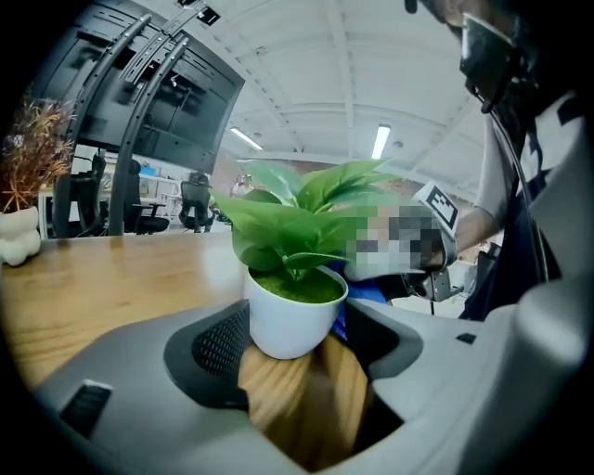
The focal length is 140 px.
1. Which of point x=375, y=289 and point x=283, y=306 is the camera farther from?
Point x=375, y=289 is further.
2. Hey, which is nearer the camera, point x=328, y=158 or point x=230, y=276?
The closer one is point x=230, y=276.
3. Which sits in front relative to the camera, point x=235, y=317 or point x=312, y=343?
Looks like point x=235, y=317.
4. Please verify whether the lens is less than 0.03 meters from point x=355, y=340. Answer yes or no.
no
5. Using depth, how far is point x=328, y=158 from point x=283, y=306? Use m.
That's roughly 4.475 meters.
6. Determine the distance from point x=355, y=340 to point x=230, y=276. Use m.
Around 0.231 meters, point to point.
